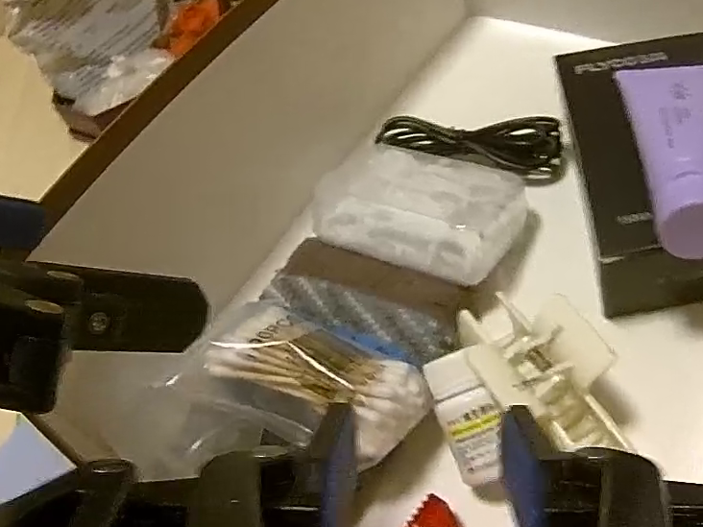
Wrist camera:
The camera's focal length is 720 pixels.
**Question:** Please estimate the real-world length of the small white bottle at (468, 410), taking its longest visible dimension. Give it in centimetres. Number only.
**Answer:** 4.7

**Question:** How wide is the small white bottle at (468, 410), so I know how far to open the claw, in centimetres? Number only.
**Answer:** 2.1

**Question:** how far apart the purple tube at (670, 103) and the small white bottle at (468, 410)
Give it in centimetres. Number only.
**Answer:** 14.1

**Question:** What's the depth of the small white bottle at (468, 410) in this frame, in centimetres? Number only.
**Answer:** 23.9

